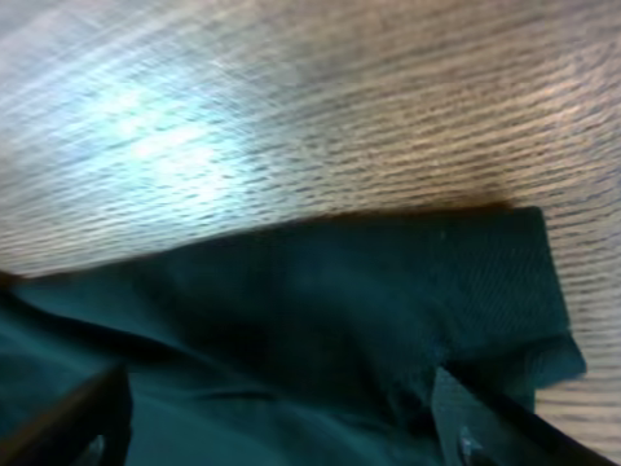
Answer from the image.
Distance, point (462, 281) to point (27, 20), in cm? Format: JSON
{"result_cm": 13.0}
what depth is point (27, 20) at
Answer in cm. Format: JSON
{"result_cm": 11.0}
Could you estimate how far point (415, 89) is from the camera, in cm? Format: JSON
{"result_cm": 8.4}
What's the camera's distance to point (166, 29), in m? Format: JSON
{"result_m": 0.097}
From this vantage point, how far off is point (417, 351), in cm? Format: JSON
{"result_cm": 10.0}
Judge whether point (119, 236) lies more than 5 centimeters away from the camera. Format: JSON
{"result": true}
